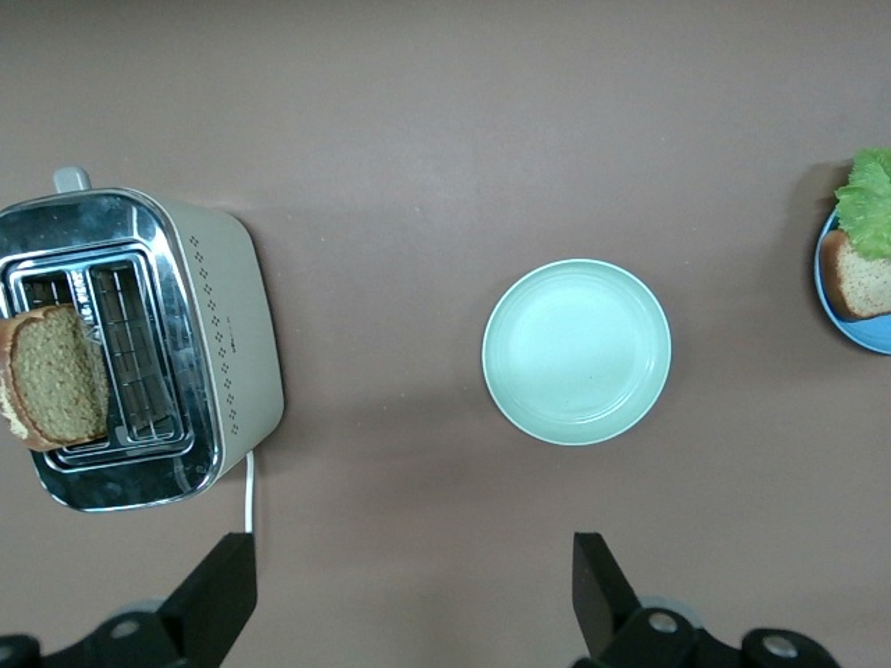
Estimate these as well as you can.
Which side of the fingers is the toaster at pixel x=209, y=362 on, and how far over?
179 mm left

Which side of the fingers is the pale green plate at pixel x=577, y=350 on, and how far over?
147 mm right

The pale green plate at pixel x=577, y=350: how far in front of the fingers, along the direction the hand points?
424 mm

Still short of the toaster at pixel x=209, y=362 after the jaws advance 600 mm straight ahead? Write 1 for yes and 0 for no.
0

